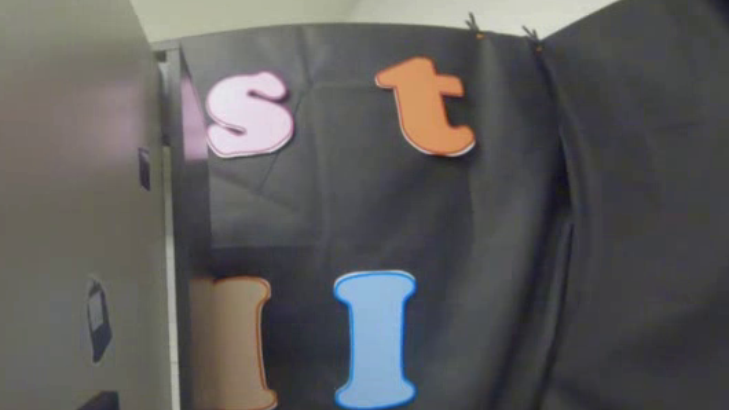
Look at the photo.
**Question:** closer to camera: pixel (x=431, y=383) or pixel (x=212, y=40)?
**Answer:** pixel (x=431, y=383)

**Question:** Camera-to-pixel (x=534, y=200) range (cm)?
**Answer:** 91.6 centimetres

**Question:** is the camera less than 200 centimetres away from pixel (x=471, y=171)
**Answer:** yes

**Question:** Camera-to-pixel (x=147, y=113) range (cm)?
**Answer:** 39.1 centimetres

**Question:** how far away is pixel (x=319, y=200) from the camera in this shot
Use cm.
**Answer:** 89.8 centimetres

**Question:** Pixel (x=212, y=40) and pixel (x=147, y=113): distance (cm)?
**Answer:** 70.1 centimetres

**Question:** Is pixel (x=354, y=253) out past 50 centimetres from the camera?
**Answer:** yes

